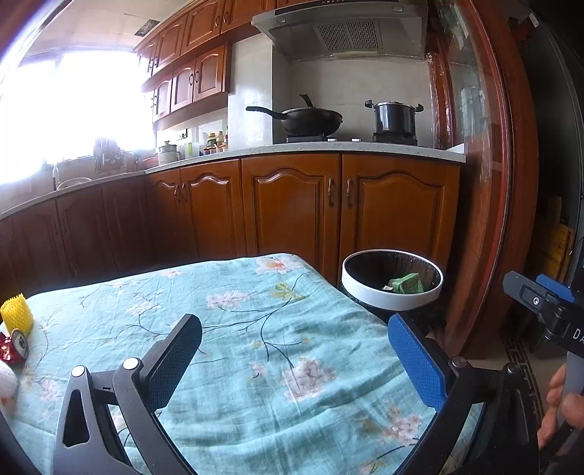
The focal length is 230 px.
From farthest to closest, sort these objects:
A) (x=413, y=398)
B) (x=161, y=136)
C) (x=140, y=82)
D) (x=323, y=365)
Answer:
(x=161, y=136) → (x=140, y=82) → (x=323, y=365) → (x=413, y=398)

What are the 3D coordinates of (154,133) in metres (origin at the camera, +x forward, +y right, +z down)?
(1.526, -1.224, -0.983)

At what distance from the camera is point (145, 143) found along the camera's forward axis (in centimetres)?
153.1

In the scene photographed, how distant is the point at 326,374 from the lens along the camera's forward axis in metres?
0.22

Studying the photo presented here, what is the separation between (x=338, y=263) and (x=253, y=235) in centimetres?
44.4

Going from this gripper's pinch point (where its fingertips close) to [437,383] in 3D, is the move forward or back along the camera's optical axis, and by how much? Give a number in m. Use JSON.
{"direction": "back", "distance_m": 0.062}

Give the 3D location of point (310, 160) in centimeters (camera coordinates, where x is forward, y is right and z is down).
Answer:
(88.3, 5.9, -35.2)

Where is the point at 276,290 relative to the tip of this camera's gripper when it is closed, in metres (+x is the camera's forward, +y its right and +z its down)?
(0.267, -0.035, 0.039)

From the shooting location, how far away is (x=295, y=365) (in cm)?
23.7

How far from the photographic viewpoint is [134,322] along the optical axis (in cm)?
29.3

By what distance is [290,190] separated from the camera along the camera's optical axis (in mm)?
966

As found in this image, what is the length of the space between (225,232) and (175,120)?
1178 mm

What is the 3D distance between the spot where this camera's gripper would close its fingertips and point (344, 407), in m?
0.12

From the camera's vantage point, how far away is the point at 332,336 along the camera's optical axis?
0.28 meters

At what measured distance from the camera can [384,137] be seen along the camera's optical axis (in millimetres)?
920

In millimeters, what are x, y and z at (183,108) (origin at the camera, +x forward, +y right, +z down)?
(1264, -798, -987)

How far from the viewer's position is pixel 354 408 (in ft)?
0.54

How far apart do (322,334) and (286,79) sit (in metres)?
1.39

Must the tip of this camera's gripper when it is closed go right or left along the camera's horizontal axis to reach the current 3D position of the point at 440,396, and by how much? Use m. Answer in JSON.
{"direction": "right", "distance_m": 0.058}

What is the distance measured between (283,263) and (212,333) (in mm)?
242

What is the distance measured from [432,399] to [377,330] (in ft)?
0.74

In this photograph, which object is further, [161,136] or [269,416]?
[161,136]

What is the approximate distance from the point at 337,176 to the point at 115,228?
129.3cm

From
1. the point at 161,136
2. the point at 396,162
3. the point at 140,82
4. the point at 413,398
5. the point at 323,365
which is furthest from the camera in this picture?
the point at 161,136

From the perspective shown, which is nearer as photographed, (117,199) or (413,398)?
(413,398)

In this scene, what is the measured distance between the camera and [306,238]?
1015mm

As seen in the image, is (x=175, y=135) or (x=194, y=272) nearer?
(x=194, y=272)
